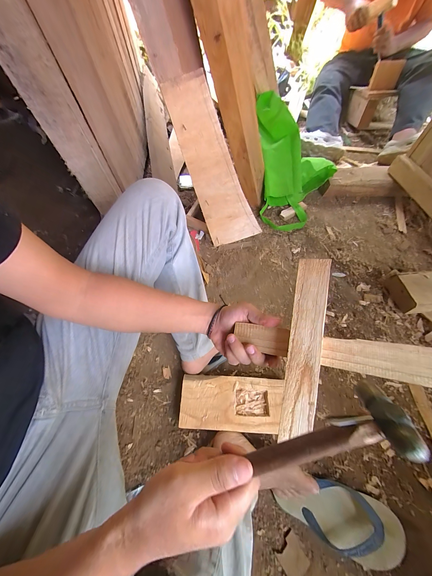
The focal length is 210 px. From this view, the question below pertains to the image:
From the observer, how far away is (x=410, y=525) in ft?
1.35

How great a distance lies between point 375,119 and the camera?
1.46 meters

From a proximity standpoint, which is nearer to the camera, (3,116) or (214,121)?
(214,121)

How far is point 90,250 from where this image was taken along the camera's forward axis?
364 millimetres

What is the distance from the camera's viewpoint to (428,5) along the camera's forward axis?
116.9cm

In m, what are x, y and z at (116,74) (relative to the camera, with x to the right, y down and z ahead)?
(-0.356, -0.765, 0.752)

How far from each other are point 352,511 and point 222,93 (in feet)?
3.38

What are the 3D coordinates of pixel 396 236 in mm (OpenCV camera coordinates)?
(718, -205, 835)

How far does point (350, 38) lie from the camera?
1.31 meters

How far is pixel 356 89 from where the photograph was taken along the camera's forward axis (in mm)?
1268

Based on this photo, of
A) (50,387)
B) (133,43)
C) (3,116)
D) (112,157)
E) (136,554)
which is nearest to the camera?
(136,554)

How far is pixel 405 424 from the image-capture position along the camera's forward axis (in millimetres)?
138

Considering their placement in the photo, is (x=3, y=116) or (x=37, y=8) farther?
(x=3, y=116)

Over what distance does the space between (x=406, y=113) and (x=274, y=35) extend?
4.815 feet

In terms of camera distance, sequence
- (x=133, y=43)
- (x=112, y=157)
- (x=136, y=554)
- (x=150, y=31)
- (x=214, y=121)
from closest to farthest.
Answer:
(x=136, y=554)
(x=150, y=31)
(x=214, y=121)
(x=112, y=157)
(x=133, y=43)

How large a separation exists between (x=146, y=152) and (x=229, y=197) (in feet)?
2.11

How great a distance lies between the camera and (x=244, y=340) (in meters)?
0.32

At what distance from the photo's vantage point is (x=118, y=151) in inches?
27.13

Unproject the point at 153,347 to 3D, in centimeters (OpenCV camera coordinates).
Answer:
(-18.6, 17.6, 62.3)

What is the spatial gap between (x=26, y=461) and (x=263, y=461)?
28.0 centimetres

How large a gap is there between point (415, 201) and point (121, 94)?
126.3 centimetres

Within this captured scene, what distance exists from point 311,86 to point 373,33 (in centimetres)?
38.5

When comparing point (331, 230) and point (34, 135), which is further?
point (34, 135)
